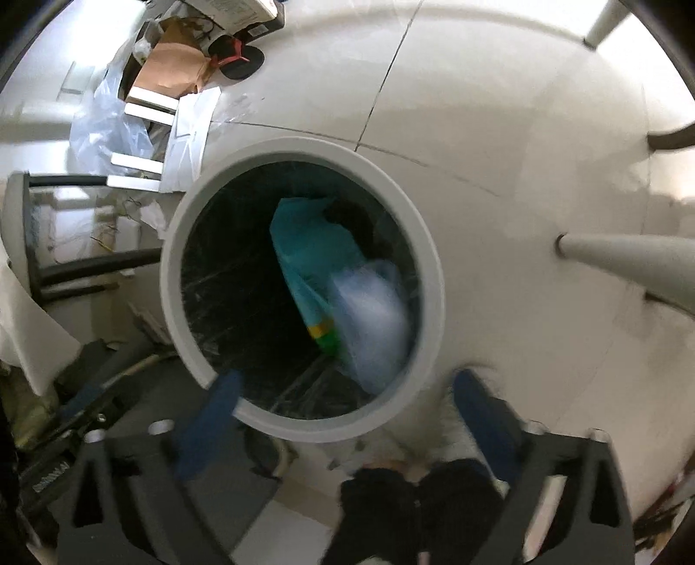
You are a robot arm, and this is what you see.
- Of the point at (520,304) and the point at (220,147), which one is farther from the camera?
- the point at (220,147)
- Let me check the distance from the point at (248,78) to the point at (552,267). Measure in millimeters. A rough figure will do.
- 585 millimeters
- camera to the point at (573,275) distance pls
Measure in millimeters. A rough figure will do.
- 277 millimeters
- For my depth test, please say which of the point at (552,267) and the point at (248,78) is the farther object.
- the point at (248,78)
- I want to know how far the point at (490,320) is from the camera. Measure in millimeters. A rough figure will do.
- 330 millimeters
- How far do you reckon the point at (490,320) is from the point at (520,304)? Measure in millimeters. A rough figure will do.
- 49 millimeters
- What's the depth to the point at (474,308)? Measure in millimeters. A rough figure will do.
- 334 millimeters
